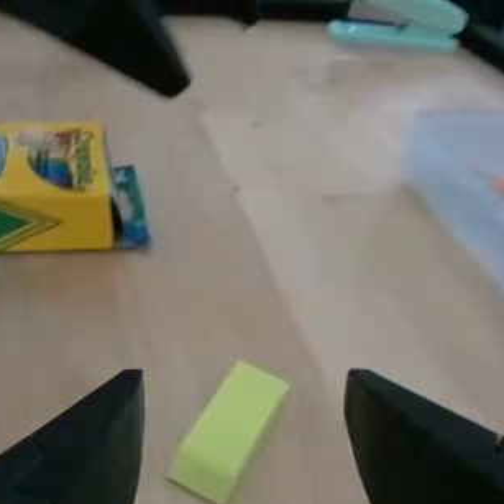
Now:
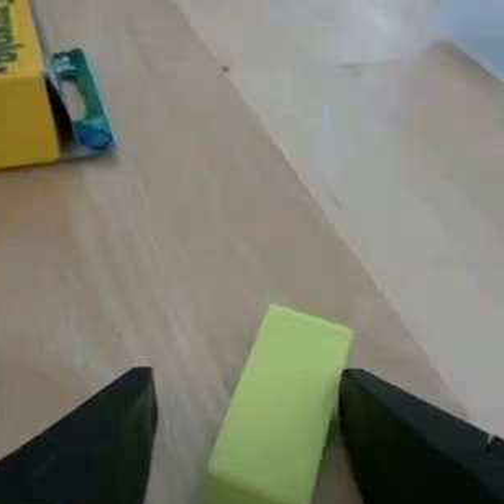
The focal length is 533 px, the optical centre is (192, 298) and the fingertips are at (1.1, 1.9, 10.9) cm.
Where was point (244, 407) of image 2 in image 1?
[209, 419]
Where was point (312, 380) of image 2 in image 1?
[257, 411]
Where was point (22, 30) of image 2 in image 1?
[97, 159]
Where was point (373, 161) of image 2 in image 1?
[331, 269]
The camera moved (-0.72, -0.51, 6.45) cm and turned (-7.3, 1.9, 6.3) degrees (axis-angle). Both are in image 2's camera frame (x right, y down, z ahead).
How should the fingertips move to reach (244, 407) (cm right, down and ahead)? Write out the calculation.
In image 1: (209, 419)
Lens distortion: small
Corrected for the turn = (209, 419) rotated by (7.3, -1.9, -6.3) degrees = (200, 348)
Parallax in y = 348 - 407 = -59 px
Pixels from centre = 348 - 298 = 50 px
Depth = (focal length * move down - pixels from centre * move ahead) / parallax = (533 * (-0.51) - 50 * 6.45) / (-59) = (-271.83 - 322.5) / (-59) = -594.33 / (-59) = 10.1 cm
Right of the camera = (x - centre x) * depth / focal length = (244 - 192) * 10.1 / 533 = 1.0 cm
Down from the camera = (y - centre y) * depth / focal length = (407 - 298) * 10.1 / 533 = 2.1 cm
Offset = (right, down, depth) - fingertips = (1.0, 2.1, 10.1) - (1.1, 1.9, 10.9) = (-0.1, 0.2, -0.8) cm
Between the fingers? yes
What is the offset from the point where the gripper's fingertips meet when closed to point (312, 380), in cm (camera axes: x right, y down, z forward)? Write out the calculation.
In image 1: (257, 411)
Lens distortion: small
Corrected for the turn = (257, 411) rotated by (7.3, -1.9, -6.3) degrees = (246, 335)
Parallax in x = 246 - 312 = -66 px
Pixels from centre = 246 - 192 = 54 px
Depth = (focal length * move right - pixels from centre * move ahead) / parallax = (533 * (-0.72) - 54 * 6.45) / (-66) = (-383.76 - 348.3) / (-66) = -732.06 / (-66) = 11.1 cm
Right of the camera = (x - centre x) * depth / focal length = (312 - 192) * 11.1 / 533 = 2.5 cm
Down from the camera = (y - centre y) * depth / focal length = (380 - 298) * 11.1 / 533 = 1.7 cm
Offset = (right, down, depth) - fingertips = (2.5, 1.7, 11.1) - (1.1, 1.9, 10.9) = (1.4, -0.2, 0.2) cm
Between the fingers? yes
